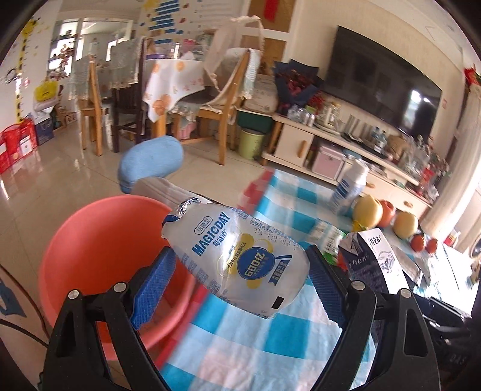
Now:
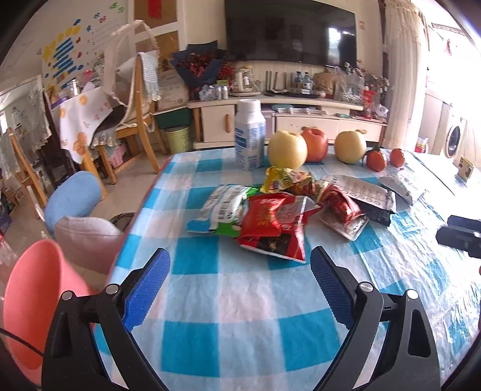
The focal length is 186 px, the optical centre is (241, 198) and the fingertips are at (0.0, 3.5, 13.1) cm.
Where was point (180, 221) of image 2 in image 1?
[289, 237]
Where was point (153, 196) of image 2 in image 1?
[264, 203]
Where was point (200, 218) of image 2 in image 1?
[310, 242]
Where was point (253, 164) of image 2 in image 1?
[341, 211]
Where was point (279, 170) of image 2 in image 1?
[361, 226]
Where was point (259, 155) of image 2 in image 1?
[348, 206]
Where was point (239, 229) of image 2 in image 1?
[337, 261]
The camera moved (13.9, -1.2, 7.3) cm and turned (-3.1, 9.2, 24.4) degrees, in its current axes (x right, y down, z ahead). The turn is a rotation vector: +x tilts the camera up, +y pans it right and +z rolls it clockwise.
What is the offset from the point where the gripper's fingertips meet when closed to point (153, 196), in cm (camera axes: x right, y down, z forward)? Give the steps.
Same point in image 1: (264, 203)
Lens distortion: too large to triangulate
Estimated depth ≈ 30.0 cm
Right of the camera ≈ -15.5 cm
Down from the camera ≈ -0.5 cm
Offset = (right, down, depth) − fingertips = (-15.5, -0.5, 30.0) − (0.0, 3.5, 13.1) = (-15.5, -4.0, 16.9) cm
If I closed now, would that point be between the fingertips? no
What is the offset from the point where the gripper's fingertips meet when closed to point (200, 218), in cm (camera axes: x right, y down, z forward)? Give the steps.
Same point in image 1: (310, 242)
Lens distortion: too large to triangulate
Estimated depth ≈ 23.5 cm
Right of the camera ≈ -5.4 cm
Down from the camera ≈ 2.6 cm
Offset = (right, down, depth) − fingertips = (-5.4, 2.6, 23.5) − (0.0, 3.5, 13.1) = (-5.4, -0.9, 10.4) cm
If I closed now, would that point be between the fingertips? no
